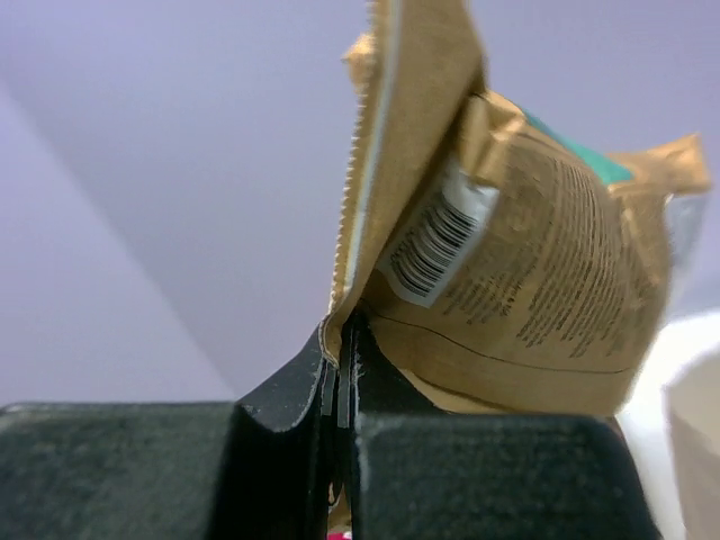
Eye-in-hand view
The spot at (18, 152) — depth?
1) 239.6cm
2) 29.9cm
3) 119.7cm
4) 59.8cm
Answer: 4
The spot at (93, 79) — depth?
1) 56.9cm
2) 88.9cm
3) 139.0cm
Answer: 1
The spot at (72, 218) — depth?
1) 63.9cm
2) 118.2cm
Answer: 1
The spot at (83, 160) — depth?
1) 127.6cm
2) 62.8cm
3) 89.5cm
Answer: 2
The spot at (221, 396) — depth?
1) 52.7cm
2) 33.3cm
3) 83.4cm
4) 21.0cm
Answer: 3
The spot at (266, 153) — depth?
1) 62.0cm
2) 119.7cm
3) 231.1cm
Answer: 1
